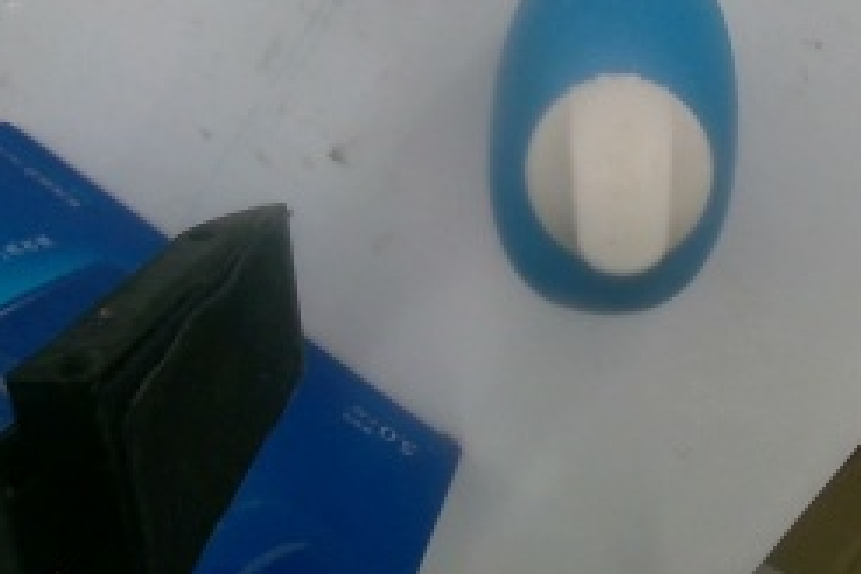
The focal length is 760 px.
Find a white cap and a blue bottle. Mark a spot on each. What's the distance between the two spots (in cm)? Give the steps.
White cap: pixel (617, 152), depth ≈ 12.4 cm
Blue bottle: pixel (617, 89), depth ≈ 13.2 cm
Difference across the image ≈ 1.1 cm
Depth difference = 13.2 - 12.4 = 0.8 cm
Straight-line distance = sqrt(difference across the image^2 + depth difference^2) = sqrt(1.1^2 + 0.8^2) = 1.4 cm
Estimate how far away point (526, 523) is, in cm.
34.0
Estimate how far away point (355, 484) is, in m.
0.27
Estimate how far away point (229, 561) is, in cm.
20.6
